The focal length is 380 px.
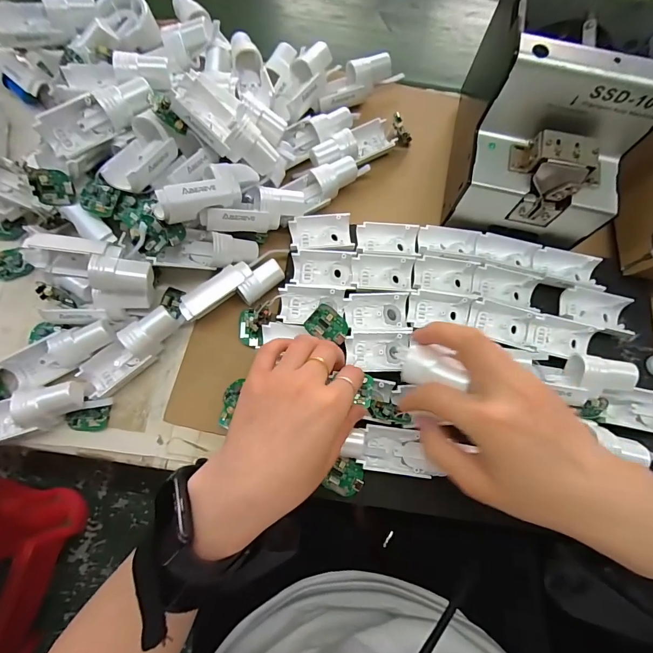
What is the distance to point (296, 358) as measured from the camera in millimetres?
255

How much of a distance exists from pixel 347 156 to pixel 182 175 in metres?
0.152

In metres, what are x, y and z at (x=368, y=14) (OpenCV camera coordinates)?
(0.053, -0.396, 0.486)

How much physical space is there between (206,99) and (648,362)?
451 mm

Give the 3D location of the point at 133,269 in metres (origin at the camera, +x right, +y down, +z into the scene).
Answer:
(-0.157, -0.046, 0.312)

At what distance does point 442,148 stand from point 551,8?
13.8 centimetres

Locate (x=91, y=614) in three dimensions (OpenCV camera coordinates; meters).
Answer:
(-0.155, 0.190, 0.253)

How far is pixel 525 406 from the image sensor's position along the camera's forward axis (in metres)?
0.207

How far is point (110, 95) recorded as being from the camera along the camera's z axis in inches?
11.87

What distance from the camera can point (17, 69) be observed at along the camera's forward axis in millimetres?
388

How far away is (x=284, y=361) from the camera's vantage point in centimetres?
25.6

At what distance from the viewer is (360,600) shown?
0.363 meters

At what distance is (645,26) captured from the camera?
30.3 centimetres

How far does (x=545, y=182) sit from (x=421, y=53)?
273mm

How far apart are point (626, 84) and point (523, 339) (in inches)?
7.87

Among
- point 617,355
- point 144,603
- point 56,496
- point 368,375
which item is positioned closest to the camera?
point 144,603

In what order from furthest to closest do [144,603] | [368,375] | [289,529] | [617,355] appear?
[617,355] → [368,375] → [289,529] → [144,603]

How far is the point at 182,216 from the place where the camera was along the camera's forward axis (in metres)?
0.309

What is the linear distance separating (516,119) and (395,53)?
0.237m

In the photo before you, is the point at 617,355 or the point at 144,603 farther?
the point at 617,355

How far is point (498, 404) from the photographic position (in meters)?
0.207

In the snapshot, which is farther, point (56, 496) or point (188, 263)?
point (56, 496)

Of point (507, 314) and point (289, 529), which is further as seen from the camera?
point (507, 314)
